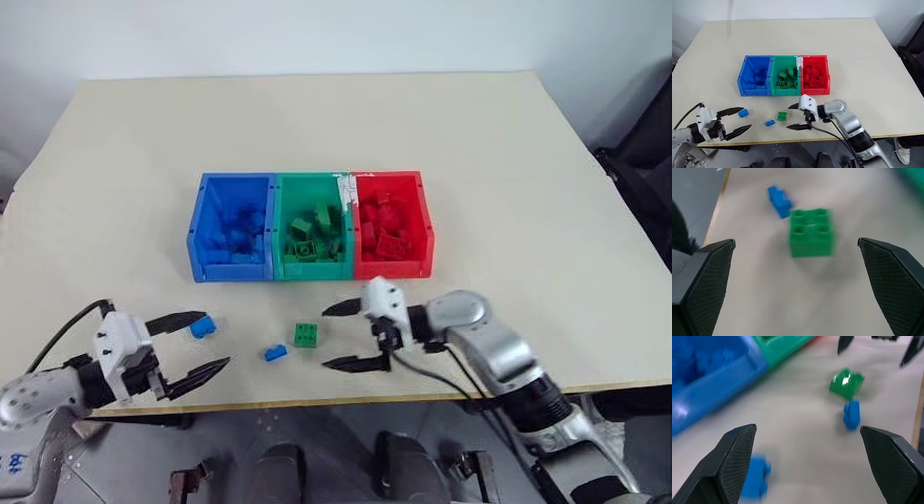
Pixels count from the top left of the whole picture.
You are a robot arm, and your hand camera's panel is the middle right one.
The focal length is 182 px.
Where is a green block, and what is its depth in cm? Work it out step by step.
Location: (811, 231)
Endpoints: (811, 210), (811, 256)
Span in the image = 256 - 210 = 46 px
Physical span ≈ 3.7 cm
Distance from the camera = focal length * physical span / span in the image = 182 * 3.7 / 46 = 14.6 cm
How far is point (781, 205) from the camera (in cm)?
16.6
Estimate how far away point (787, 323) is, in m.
0.112
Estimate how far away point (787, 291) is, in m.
0.126
